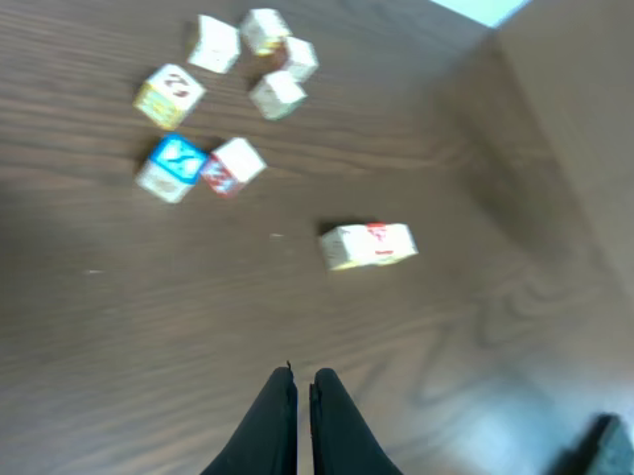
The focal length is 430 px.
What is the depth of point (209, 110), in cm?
36.4
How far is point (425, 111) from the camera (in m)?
0.614
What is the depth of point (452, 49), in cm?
77.1
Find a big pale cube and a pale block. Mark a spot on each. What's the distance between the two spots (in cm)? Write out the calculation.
Big pale cube: pixel (214, 54), depth ~ 36.2 cm
Pale block: pixel (235, 165), depth ~ 31.9 cm
Difference in the image plane ~ 10.5 cm
Depth difference = 36.2 - 31.9 = 4.3 cm
Total distance = sqrt(difference in the image plane**2 + depth difference**2) = sqrt(10.5**2 + 4.3**2) = 11.3 cm
